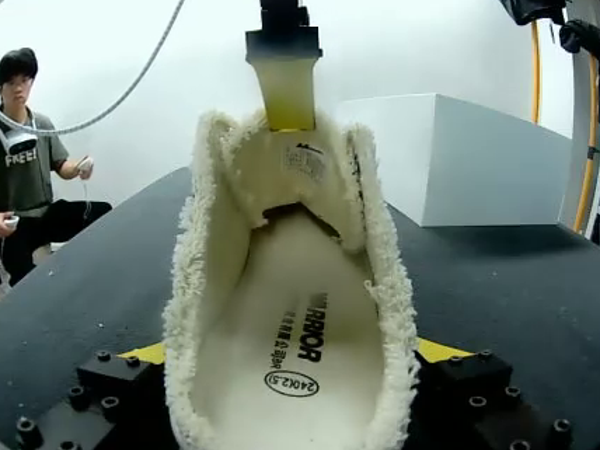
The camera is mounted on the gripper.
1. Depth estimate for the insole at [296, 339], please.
about 99 mm
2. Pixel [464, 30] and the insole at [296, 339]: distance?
about 1858 mm
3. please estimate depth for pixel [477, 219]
about 305 mm
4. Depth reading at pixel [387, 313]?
about 76 mm
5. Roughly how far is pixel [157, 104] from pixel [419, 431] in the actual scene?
about 1666 mm
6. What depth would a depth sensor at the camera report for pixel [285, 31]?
about 88 mm
